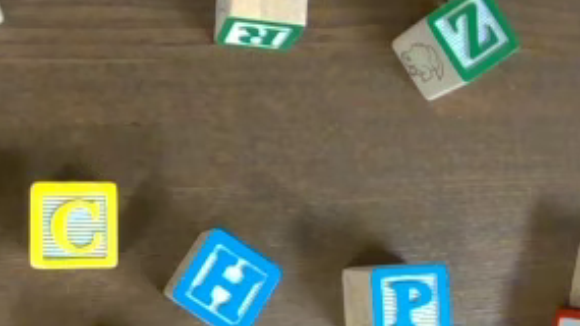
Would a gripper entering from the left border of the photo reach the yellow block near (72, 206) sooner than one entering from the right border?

Yes.

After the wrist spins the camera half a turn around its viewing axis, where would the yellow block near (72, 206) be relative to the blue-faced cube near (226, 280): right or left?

Right.

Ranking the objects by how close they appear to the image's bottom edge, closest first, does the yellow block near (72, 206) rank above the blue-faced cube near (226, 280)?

No.

